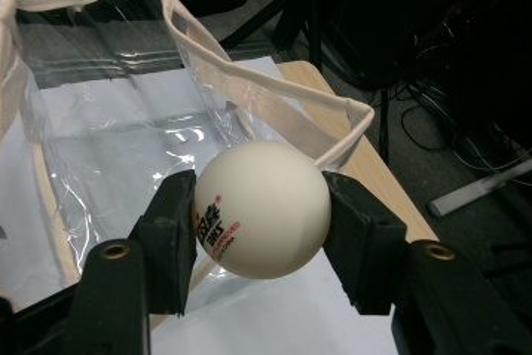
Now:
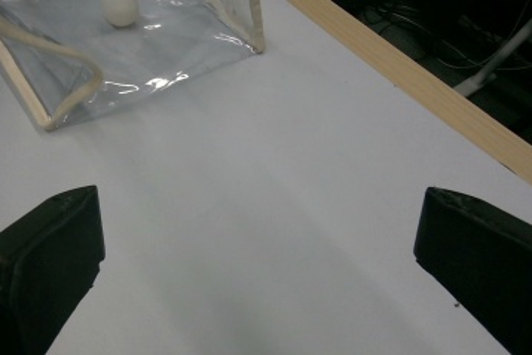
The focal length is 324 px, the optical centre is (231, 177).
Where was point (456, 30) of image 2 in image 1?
[479, 126]
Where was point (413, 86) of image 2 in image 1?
hidden
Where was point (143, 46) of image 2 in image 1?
hidden
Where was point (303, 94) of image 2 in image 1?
[343, 308]
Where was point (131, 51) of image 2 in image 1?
hidden
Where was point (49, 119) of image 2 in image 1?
hidden
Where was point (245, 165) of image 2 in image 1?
out of view
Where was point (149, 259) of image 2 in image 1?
out of view
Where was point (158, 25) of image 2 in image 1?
hidden
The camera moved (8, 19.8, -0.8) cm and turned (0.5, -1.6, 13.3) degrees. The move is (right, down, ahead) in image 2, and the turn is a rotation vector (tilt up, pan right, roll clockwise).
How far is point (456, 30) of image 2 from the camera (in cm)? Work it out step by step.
In image 1: (479, 126)
Lens distortion: small
Corrected for the turn = (479, 126) rotated by (-0.5, 1.6, -13.3) degrees = (474, 70)
Shift in y = 70 − 30 = 40 px
Pixels from centre = 70 − 177 = -107 px
Depth = (focal length × move down − pixels from centre × move ahead) / shift = (324 × 19.8 − (-107) × (-0.8)) / 40 = (6415.2 − 85.6) / 40 = 6329.6 / 40 = 158.2 cm
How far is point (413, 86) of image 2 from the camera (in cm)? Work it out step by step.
In image 1: hidden, so can't triangulate
Depth ≈ 40.5 cm
